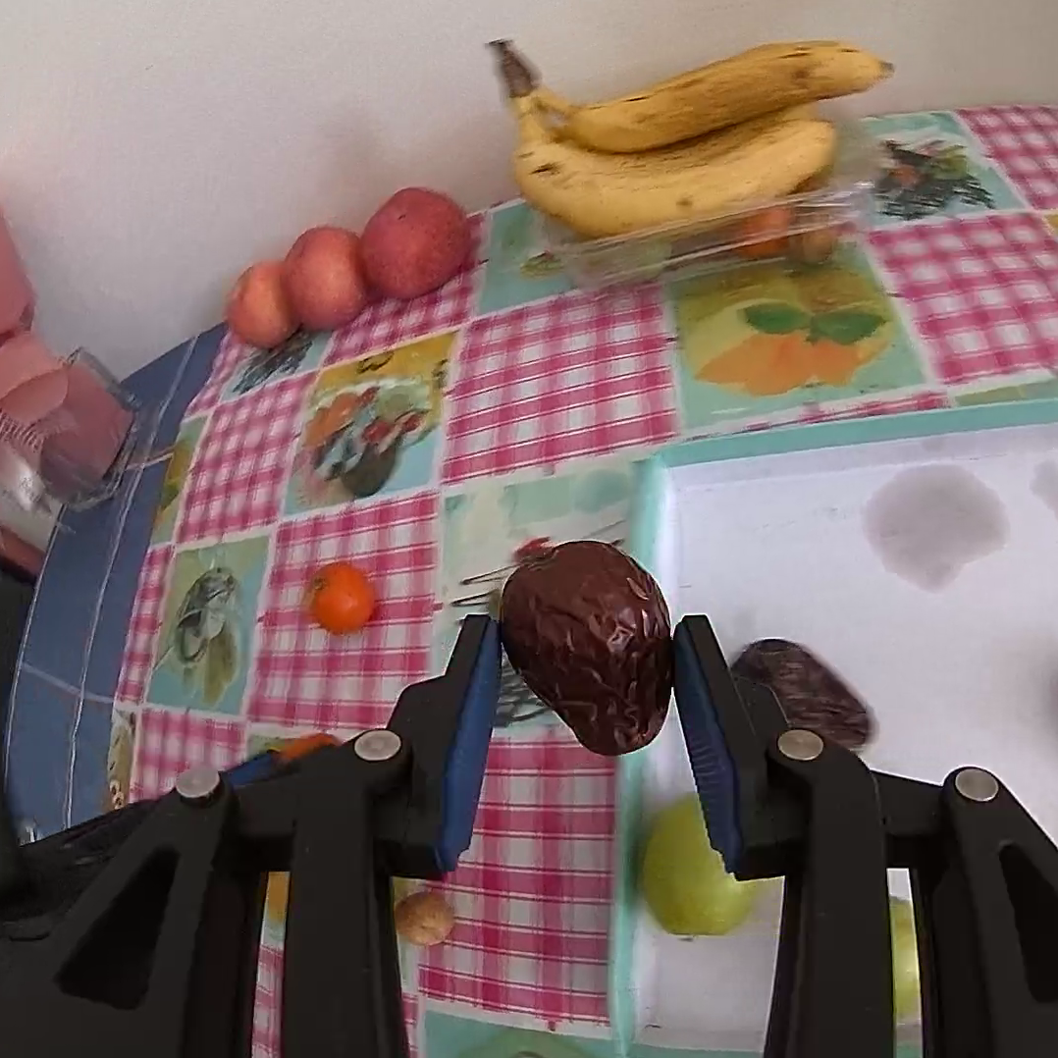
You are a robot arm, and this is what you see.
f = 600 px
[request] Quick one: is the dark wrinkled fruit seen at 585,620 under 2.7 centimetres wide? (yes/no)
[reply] no
